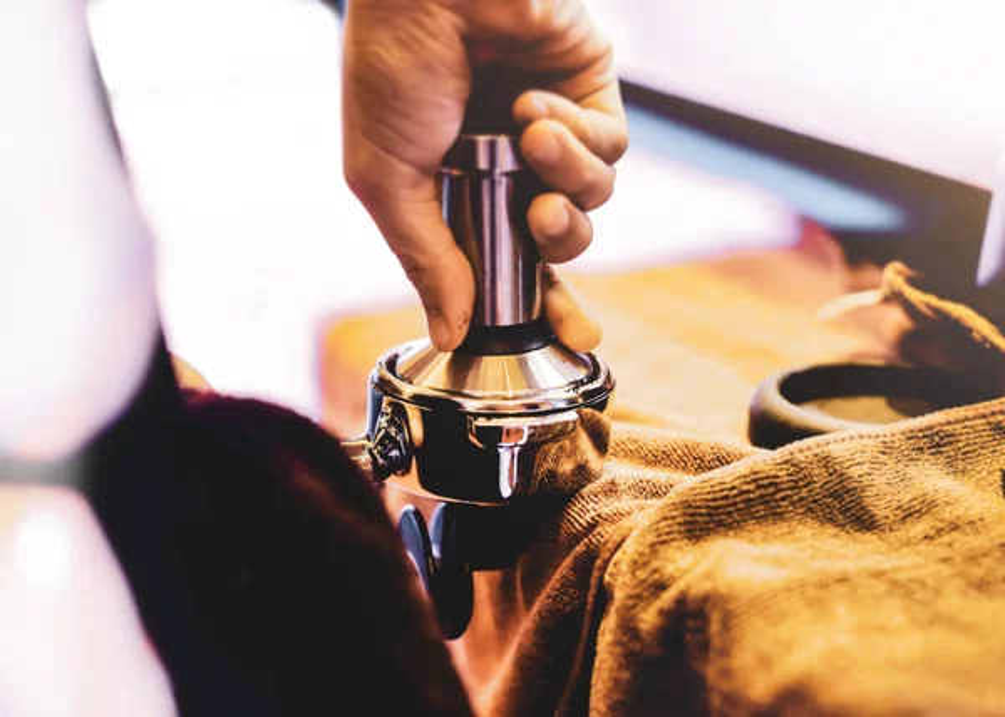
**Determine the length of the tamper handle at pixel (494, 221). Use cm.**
8.1

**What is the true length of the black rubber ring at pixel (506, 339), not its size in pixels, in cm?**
2.8

